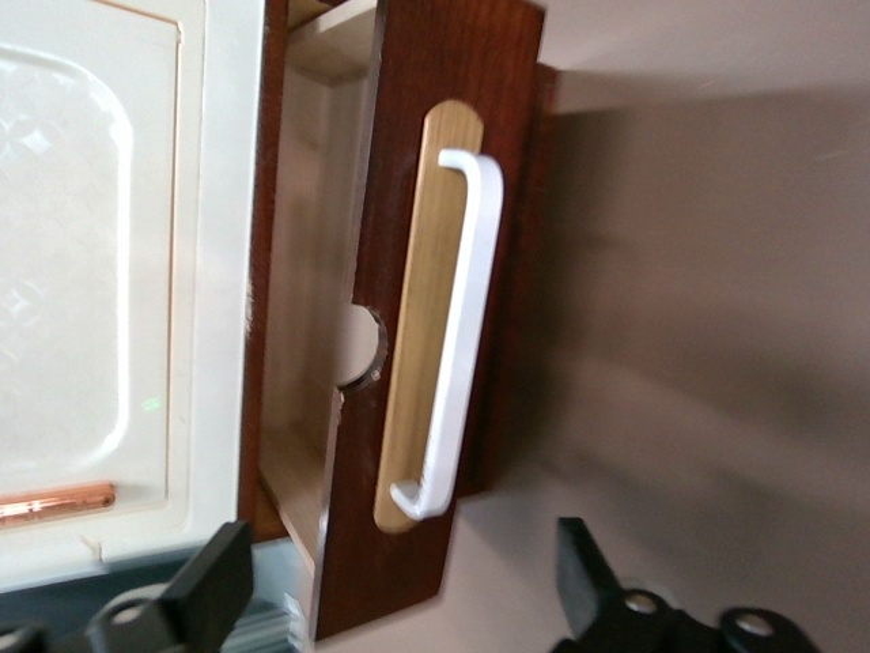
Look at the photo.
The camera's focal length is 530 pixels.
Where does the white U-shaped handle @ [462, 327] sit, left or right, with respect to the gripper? I'm going with right.
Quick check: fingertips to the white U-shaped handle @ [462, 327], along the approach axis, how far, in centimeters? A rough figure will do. Estimated 8 centimeters.
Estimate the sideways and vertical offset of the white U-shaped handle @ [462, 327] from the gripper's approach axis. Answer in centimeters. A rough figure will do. Move 2 centimeters right and 4 centimeters up.
